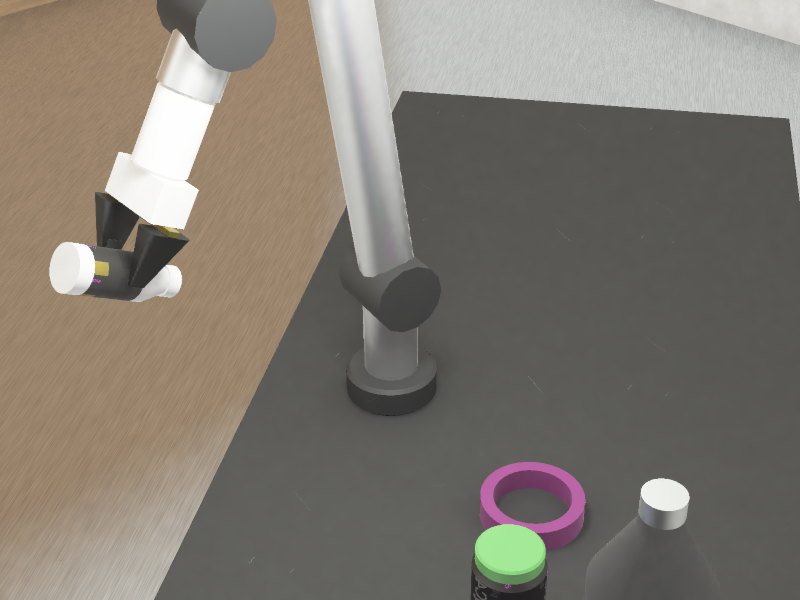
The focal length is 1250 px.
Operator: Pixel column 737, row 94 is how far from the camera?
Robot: ~3.563 meters
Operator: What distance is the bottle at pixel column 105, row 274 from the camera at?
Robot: ~1.092 meters
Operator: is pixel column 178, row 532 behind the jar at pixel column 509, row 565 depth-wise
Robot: yes
